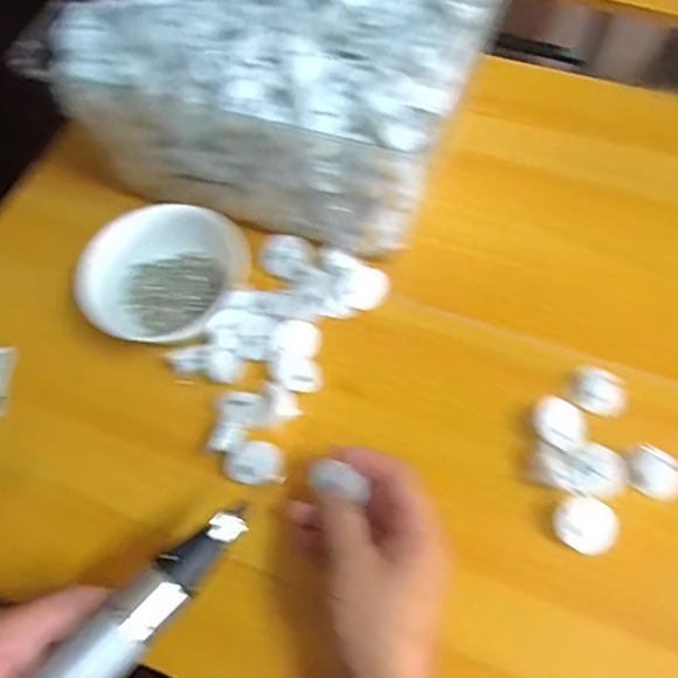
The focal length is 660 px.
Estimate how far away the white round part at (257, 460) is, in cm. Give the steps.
Endpoints: (223, 463), (284, 463)
Physical span ≈ 4.1 cm
Apparent span = 284 - 223 = 61 px
Depth = focal length * physical span / apparent span = 660 * 4.1 / 61 = 44.4 cm
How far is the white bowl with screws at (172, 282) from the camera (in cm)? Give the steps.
Endpoints: (73, 272), (248, 272)
Physical span ≈ 13.4 cm
Apparent span = 248 - 73 = 175 px
Depth = focal length * physical span / apparent span = 660 * 13.4 / 175 = 50.5 cm
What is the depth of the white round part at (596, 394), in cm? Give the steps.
Endpoints: (567, 390), (625, 390)
Physical span ≈ 4.1 cm
Apparent span = 625 - 567 = 58 px
Depth = focal length * physical span / apparent span = 660 * 4.1 / 58 = 46.7 cm
